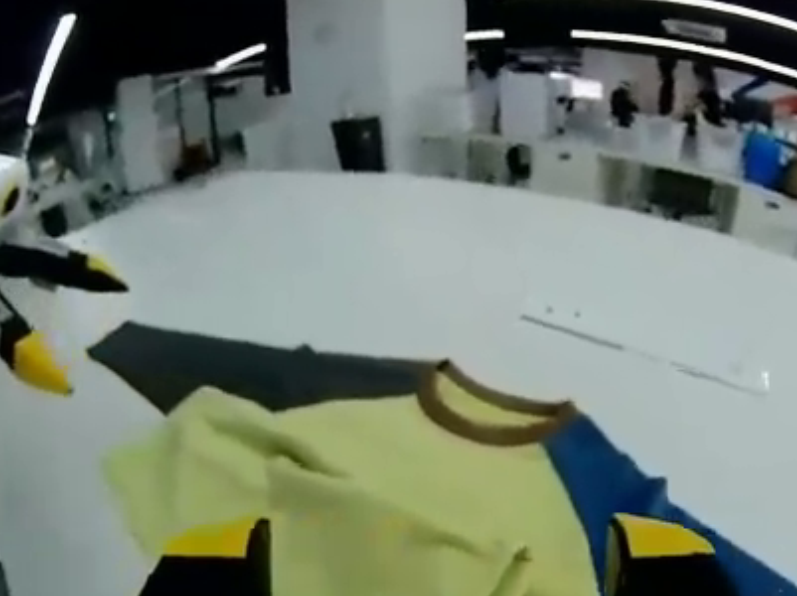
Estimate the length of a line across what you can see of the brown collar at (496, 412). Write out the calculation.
True size ≈ 11.9 cm
Endpoints: (421, 388), (555, 432)
Size in the image = √((555 − 421)² + (432 − 388)²) = 141 px
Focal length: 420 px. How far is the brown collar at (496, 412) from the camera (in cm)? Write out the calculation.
Depth = focal length × true size ÷ size in the image = 420 × 11.9 ÷ 141 = 35.4 cm
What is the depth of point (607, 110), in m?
4.774
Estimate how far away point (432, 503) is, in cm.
26.3
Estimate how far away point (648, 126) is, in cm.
180.6
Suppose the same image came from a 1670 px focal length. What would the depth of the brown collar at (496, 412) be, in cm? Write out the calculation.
Depth = focal length × true size ÷ size in the image = 1670 × 11.9 ÷ 141 = 140.9 cm
